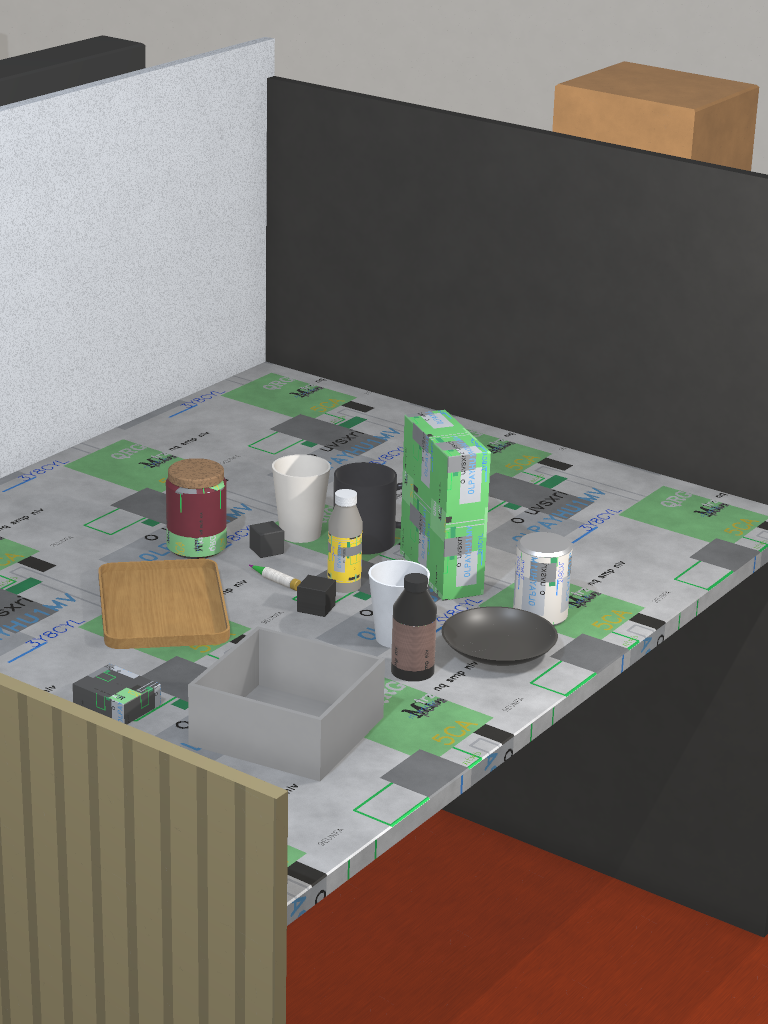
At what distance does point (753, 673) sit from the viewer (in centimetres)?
346.7

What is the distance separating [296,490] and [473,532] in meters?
0.288

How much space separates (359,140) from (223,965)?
5.273 ft

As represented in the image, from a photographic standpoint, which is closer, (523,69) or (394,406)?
(394,406)

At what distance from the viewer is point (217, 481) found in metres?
3.092

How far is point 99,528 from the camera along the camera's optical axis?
10.535 ft

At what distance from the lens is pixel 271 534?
10.259ft

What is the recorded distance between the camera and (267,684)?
278.7 cm

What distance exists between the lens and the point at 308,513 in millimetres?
3162

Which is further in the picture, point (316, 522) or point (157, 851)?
point (316, 522)

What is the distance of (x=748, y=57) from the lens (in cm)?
597.4

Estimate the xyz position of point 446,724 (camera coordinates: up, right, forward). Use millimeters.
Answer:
(-261, 77, 2722)

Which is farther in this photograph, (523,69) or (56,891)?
(523,69)

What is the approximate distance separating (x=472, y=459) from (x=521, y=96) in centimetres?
344.9

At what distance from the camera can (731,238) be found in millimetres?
3240

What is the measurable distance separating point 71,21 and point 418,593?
13.755ft

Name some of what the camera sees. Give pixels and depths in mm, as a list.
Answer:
- marker (277, 577): 3054 mm
- box (117, 693): 2708 mm

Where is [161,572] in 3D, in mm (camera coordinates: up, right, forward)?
(-84, -309, 3078)
